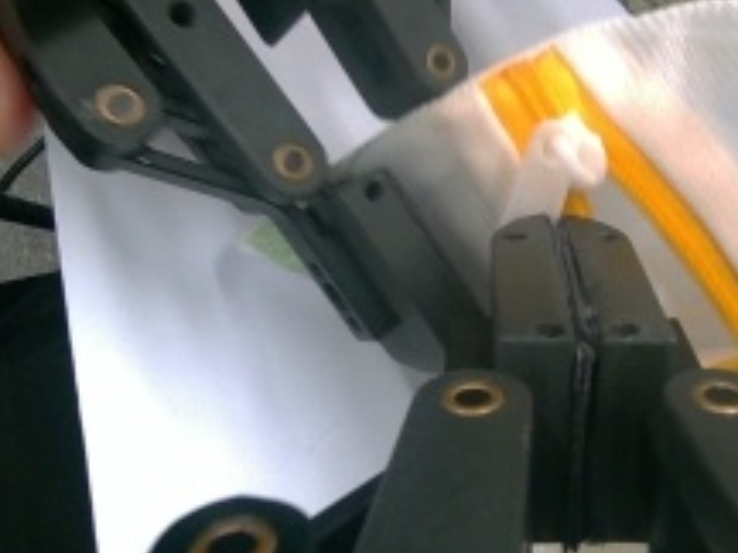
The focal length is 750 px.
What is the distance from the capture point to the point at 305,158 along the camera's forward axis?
0.340 ft

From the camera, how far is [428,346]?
0.11 m

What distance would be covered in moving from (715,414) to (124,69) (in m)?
0.08

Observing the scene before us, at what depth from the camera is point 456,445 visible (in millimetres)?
62

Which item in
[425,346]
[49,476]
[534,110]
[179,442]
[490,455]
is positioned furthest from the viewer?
[49,476]

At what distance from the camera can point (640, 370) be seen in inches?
2.86

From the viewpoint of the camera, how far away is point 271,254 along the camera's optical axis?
0.16 m

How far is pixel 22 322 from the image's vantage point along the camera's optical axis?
0.26 meters

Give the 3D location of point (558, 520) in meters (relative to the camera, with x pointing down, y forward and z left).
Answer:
(0.027, 0.080, -0.021)

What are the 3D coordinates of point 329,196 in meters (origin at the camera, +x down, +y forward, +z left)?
(-0.011, 0.107, 0.005)

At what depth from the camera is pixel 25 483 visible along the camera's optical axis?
22.6cm

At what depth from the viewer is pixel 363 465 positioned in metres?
0.14

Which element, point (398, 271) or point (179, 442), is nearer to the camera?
point (398, 271)

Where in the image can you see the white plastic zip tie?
[555, 165]

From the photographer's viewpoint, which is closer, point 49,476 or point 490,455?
point 490,455

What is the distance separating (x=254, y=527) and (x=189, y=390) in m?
0.09

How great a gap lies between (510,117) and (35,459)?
7.45 inches

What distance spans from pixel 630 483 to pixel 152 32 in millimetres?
79
